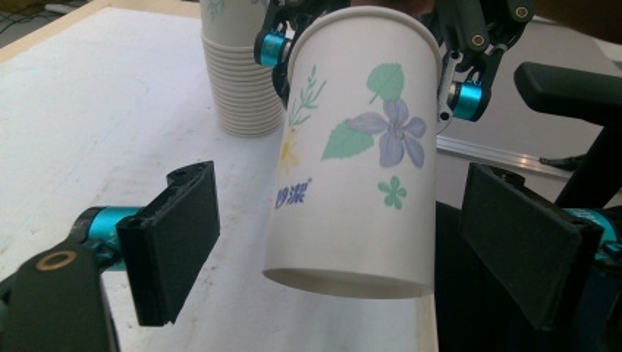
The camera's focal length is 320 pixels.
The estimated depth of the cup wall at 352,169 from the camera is 9.0 cm.
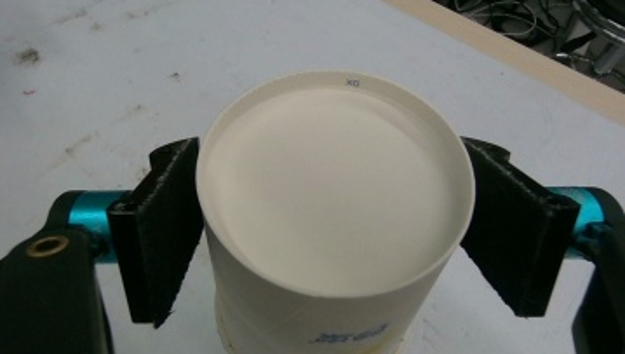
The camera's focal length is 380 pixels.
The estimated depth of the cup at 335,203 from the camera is 8.8 cm.
